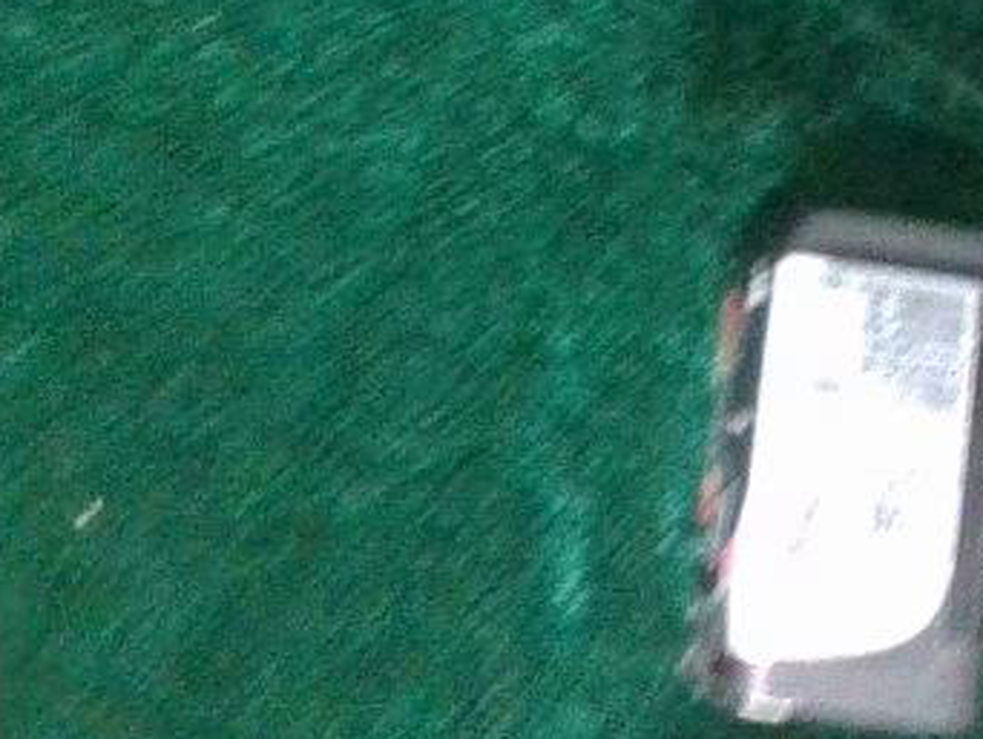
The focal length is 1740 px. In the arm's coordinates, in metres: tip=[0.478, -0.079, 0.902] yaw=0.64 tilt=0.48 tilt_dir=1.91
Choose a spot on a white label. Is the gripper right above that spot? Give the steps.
White label: at (849, 527)
Going straight down, the gripper lands at: (463, 406)
Offset right in the picture: about 0.056 m
Offset up in the picture: about -0.017 m
Picture right, in the arm's axes = (cos(yaw), sin(yaw)) = (cos(0.64), sin(0.64)) = (0.802, 0.597)
Picture up, in the arm's axes = (-sin(yaw), cos(yaw)) = (-0.597, 0.802)
Move = offset right * picture right + offset up * picture up = 0.056 * (0.802, 0.597) + (-0.017) * (-0.597, 0.802) = (0.055, 0.020) m
Goal = tip + move = (0.478, -0.079) + (0.055, 0.020) = (0.533, -0.059) m
Length of the move = sqrt(0.055^2 + 0.020^2) = 0.059 m
Lined up (within 0.02 m)? 0.059 >= 0.02, so no
